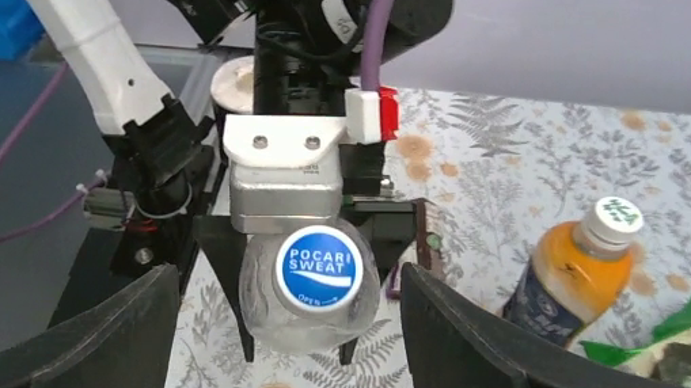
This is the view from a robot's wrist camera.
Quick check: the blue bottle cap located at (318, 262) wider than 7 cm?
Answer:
no
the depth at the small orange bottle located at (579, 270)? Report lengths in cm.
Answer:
34.8 cm
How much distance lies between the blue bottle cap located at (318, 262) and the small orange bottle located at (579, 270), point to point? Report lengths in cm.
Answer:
25.2 cm
